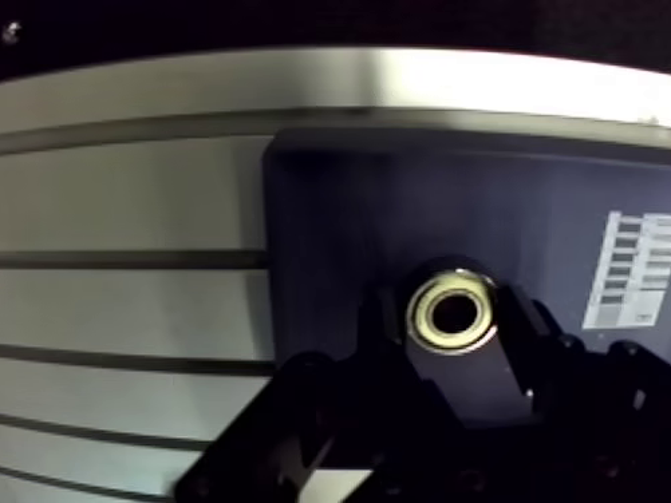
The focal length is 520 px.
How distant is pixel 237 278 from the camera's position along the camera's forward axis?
188mm

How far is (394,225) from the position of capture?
6.68 inches

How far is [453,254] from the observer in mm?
173

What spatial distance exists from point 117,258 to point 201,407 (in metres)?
0.08

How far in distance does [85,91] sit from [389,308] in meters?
0.13

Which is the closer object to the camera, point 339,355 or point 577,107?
point 577,107

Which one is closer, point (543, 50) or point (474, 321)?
point (543, 50)

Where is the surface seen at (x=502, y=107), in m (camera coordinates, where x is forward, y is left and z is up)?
(0.157, -0.054, 0.047)

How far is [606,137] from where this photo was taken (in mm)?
159

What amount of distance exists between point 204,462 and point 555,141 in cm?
13.4

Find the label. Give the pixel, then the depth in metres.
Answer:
(640, 268), 0.173 metres

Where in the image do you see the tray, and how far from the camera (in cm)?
(332, 201), 16.7 cm

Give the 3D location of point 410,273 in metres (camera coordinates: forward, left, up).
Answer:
(0.177, -0.026, -0.008)

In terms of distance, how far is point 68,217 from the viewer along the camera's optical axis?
18.0cm

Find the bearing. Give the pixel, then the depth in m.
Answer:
[457,308], 0.176 m

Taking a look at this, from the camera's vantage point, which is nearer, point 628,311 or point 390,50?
point 390,50

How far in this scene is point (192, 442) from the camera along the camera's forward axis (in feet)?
0.76

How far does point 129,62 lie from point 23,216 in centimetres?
7.9

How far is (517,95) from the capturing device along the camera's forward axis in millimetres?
156

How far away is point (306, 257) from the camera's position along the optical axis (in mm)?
175
